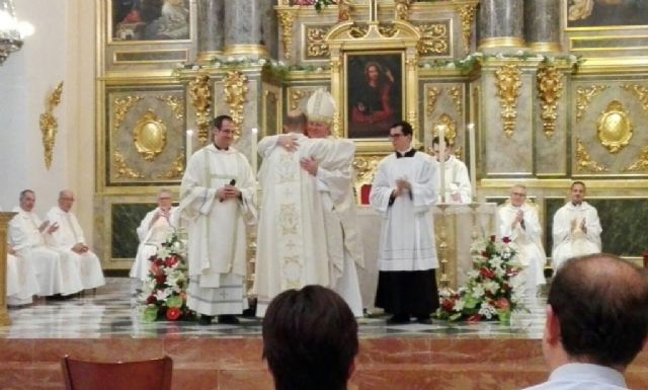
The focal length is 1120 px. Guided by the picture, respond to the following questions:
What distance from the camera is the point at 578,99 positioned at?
1567cm

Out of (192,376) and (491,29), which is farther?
(491,29)

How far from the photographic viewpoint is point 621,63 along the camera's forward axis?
51.1 feet

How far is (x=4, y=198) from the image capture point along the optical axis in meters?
14.7

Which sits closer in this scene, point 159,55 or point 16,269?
point 16,269

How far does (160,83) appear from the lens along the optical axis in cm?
1672

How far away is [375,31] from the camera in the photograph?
1557 cm

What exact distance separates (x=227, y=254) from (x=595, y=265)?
7464mm

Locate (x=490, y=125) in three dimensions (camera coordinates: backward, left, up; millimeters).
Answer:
(-15133, -2259, 947)

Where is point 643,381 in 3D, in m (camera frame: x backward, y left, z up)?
(-8.13, -2.33, -1.36)

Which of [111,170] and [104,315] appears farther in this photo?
[111,170]

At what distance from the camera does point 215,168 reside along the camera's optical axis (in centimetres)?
1003

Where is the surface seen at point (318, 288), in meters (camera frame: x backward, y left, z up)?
(-2.77, 0.01, -0.23)

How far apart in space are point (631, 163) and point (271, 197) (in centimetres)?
737

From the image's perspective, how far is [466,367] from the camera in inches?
334

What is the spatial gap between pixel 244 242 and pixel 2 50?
9.91 feet

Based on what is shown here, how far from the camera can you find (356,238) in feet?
32.6

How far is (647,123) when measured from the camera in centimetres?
1548

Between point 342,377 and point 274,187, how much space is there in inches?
281

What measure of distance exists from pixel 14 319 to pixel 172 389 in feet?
10.4

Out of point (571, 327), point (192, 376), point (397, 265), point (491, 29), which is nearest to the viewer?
point (571, 327)

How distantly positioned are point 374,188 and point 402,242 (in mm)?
616

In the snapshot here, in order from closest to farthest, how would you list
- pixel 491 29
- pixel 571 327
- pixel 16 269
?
pixel 571 327 < pixel 16 269 < pixel 491 29
